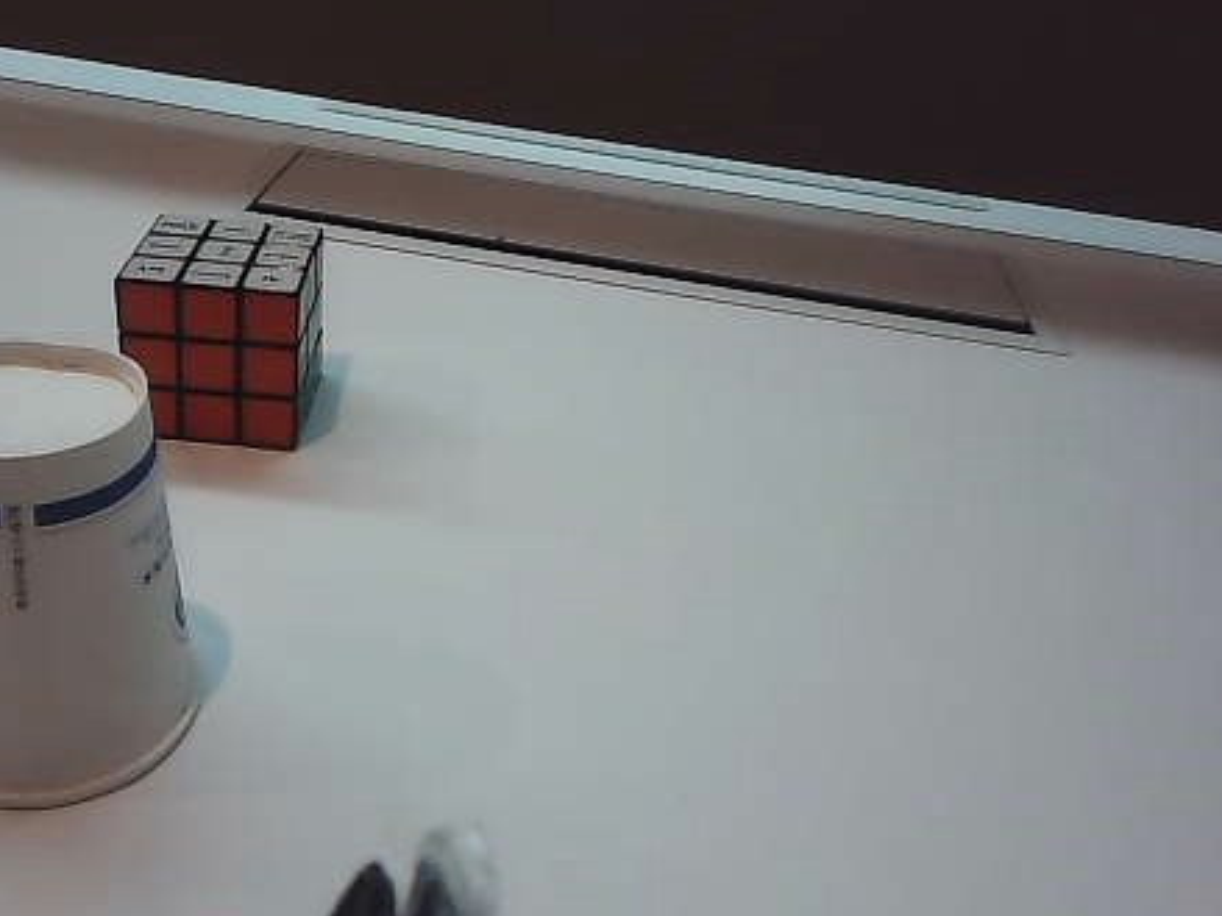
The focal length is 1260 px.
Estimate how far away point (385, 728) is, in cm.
31.8
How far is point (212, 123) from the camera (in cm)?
70.3
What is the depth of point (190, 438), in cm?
42.1
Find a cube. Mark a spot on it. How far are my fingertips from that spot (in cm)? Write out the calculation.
Where the fingertips would meet: at (407, 881), depth: about 9.6 cm
Cube: at (215, 293), depth: about 39.7 cm
Forward = object depth - fingertip depth = 39.7 - 9.6 = 30.1 cm
Right of the fingertips: about -8.8 cm
Down from the fingertips: about -6.7 cm
Total distance = sqrt(forward^2 + right^2 + down^2) = sqrt(30.1^2 + (-8.8)^2 + (-6.7)^2) = 32.1 cm
